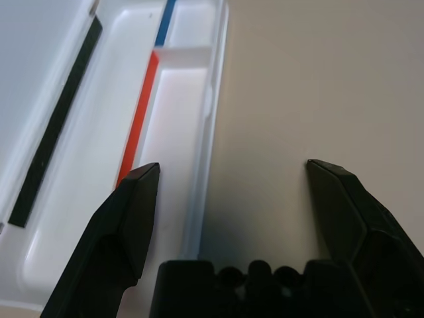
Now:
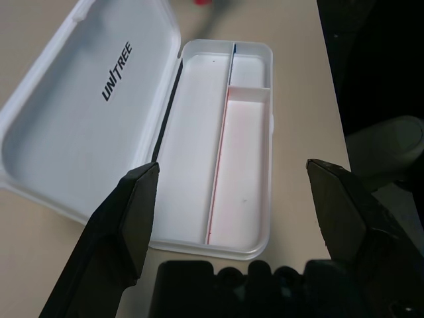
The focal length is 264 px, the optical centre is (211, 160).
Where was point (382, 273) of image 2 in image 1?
on the gripper
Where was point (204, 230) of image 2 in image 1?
out of view
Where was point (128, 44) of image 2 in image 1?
out of view
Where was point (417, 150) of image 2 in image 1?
out of view
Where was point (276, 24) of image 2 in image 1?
out of view
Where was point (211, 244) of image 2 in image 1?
out of view
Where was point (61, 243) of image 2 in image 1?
out of view
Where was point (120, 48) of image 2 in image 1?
out of view
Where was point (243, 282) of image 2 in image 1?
on the gripper
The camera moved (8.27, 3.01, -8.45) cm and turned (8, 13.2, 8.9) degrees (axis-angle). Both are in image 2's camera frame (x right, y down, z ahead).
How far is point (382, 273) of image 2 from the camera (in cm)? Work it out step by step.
Match in image 1: it moves with the camera, so can't triangulate
Estimated depth: about 7.3 cm
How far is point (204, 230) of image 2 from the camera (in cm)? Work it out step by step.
Match in image 1: out of view, so can't triangulate
Estimated depth: about 16.4 cm
